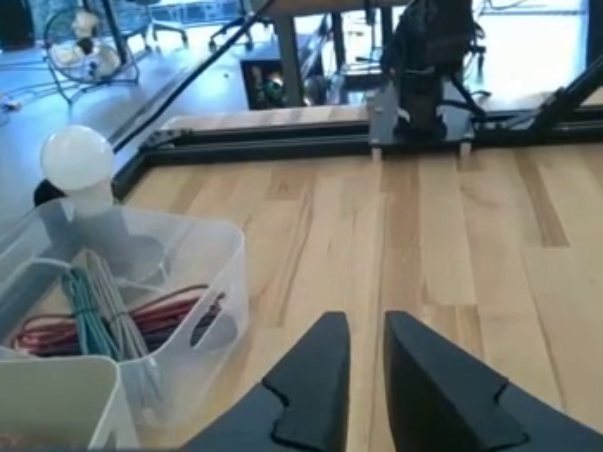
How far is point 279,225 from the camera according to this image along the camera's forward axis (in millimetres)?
593

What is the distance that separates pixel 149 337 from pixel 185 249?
11.9 centimetres

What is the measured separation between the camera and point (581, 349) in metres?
0.39

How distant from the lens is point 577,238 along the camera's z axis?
0.50 metres

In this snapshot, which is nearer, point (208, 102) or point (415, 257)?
point (415, 257)

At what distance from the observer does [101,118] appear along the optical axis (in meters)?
3.75

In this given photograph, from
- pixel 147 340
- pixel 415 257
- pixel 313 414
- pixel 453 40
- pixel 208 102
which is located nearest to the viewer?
pixel 313 414

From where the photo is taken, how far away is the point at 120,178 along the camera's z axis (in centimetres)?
70.7

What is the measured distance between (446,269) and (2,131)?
13.324ft

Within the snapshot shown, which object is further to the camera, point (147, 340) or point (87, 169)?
point (87, 169)

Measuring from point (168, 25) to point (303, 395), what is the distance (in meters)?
4.88

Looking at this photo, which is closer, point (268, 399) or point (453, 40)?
point (268, 399)

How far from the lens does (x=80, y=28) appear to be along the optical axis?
14.099ft

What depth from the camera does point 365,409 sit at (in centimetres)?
36.9

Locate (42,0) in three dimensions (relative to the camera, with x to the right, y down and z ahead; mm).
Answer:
(-2126, -1850, 4692)

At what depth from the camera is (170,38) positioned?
4.74 meters

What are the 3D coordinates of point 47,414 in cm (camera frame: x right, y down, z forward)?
(-15.8, 11.8, 34.8)

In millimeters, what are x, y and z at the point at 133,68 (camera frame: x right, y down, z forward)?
(-1299, -1226, 4425)

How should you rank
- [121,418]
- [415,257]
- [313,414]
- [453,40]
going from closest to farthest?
[313,414]
[121,418]
[415,257]
[453,40]

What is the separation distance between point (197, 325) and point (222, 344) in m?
0.04

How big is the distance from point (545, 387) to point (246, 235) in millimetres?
326

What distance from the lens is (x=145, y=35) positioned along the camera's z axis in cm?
467.1

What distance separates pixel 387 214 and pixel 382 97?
0.938 feet
